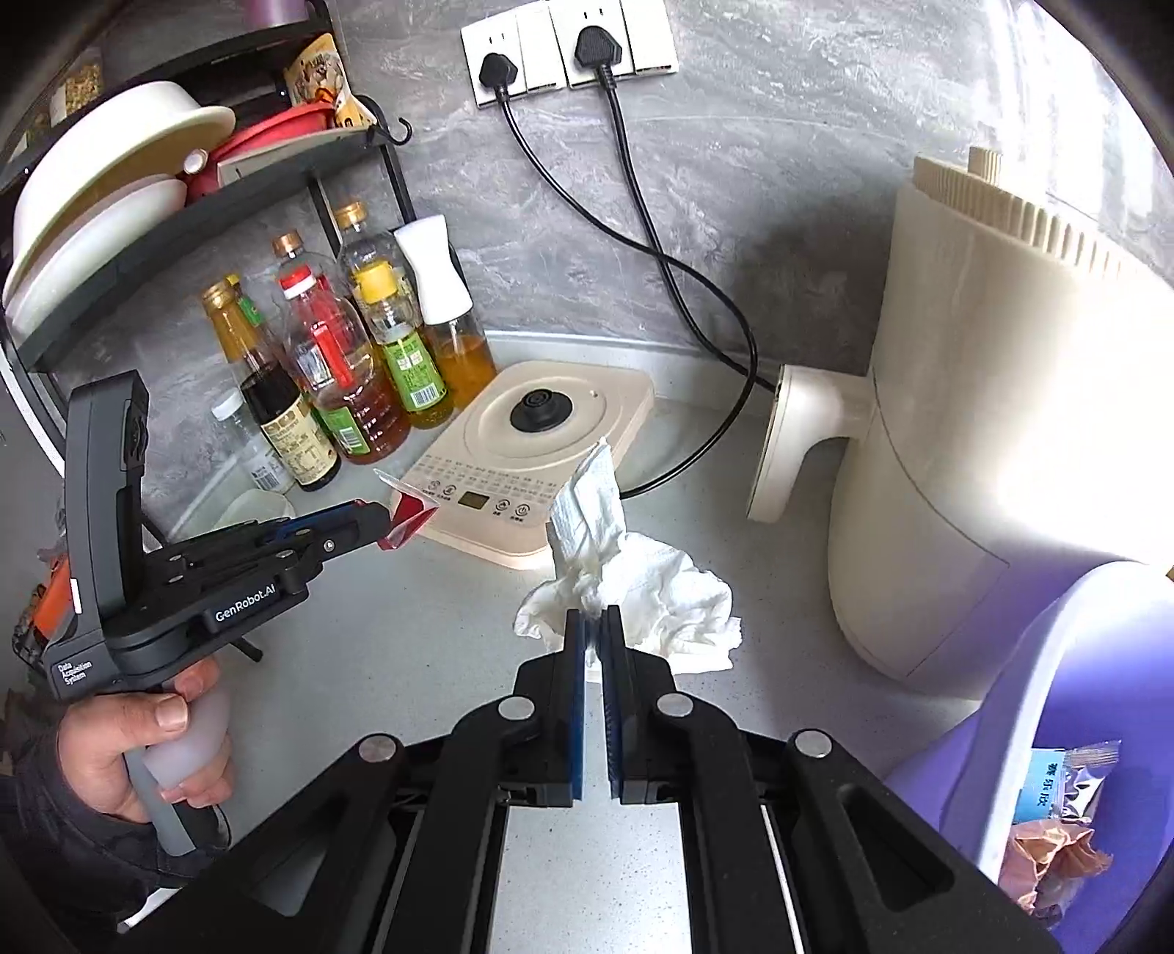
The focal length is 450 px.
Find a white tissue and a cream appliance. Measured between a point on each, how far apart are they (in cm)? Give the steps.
White tissue: pixel (674, 607), depth ≈ 13.9 cm
Cream appliance: pixel (495, 472), depth ≈ 35.7 cm
Gap in the image plane ≈ 11.7 cm
Depth gap = 35.7 - 13.9 = 21.8 cm
Distance = √(gap in the image plane² + depth gap²) = √(11.7² + 21.8²) = 24.7 cm
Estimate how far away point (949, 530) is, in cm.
13.3
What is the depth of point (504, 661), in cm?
27.5
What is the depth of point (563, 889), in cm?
17.3
